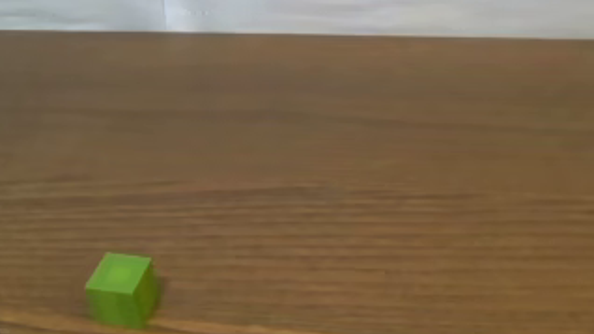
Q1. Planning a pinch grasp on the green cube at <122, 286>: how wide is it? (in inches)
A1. 1.5 in.

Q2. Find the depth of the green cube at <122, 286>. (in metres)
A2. 0.314 m.

